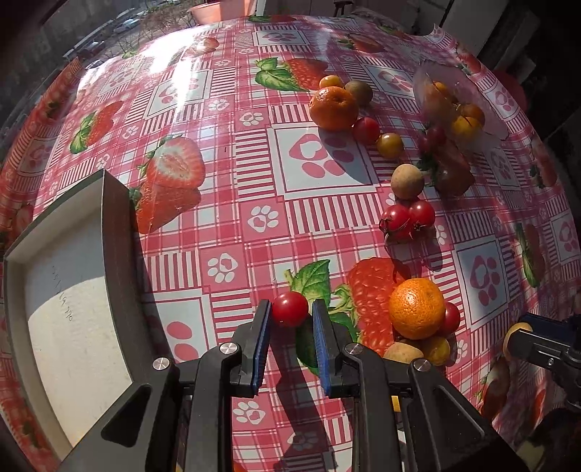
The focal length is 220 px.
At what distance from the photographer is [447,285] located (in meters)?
0.137

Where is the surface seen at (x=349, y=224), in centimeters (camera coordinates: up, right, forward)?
(1.6, 3.7, 14.4)

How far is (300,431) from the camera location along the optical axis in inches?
4.22

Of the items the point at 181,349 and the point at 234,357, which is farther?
the point at 181,349

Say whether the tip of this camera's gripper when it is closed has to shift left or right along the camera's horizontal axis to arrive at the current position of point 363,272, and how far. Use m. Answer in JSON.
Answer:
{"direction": "right", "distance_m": 0.045}

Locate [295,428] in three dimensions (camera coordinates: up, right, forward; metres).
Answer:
(-0.114, 0.002, 0.108)

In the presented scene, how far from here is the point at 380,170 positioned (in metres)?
0.157

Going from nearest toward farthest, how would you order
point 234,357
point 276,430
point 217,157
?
point 234,357 < point 276,430 < point 217,157

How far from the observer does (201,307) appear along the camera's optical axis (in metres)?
0.125

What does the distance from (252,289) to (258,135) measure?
11.7 cm

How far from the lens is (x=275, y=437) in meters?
0.105

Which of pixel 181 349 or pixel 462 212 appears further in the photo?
pixel 462 212

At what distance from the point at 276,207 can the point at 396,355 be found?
117mm

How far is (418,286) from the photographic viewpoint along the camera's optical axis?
0.359 ft

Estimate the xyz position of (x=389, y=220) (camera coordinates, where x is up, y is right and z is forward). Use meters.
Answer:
(0.016, 0.059, 0.128)

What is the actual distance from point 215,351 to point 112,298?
0.227ft

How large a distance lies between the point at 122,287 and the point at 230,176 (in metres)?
0.103

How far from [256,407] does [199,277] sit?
0.290 ft

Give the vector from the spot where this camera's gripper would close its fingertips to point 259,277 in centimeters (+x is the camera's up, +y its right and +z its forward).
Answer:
(1.7, -2.0, 0.1)

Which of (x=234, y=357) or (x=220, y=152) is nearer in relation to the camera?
(x=234, y=357)

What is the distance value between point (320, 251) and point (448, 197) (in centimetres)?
12.8

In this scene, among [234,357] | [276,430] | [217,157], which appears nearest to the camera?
[234,357]

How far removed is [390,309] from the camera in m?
0.115

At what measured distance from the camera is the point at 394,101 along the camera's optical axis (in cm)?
18.5

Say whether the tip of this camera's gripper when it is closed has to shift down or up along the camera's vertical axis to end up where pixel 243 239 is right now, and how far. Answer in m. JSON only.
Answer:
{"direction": "up", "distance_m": 0.040}

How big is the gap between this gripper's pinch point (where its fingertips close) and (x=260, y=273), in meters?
0.027

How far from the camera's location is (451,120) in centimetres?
14.4
